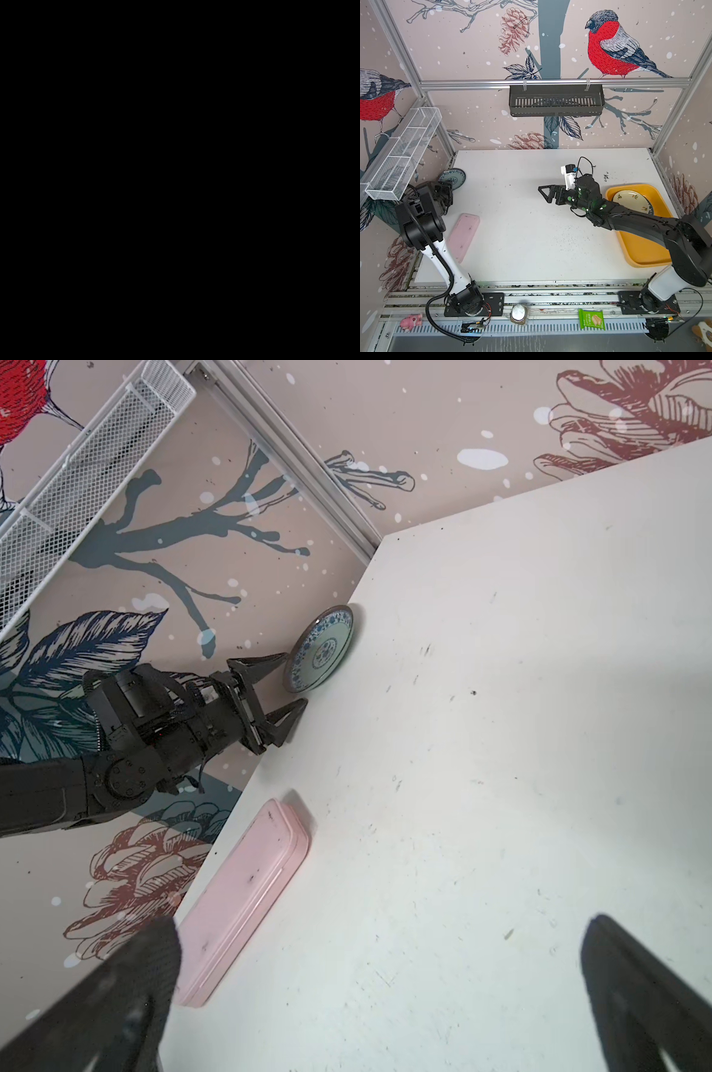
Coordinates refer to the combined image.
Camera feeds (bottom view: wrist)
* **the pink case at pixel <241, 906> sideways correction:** 14 cm left.
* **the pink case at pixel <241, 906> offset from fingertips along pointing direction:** 22 cm.
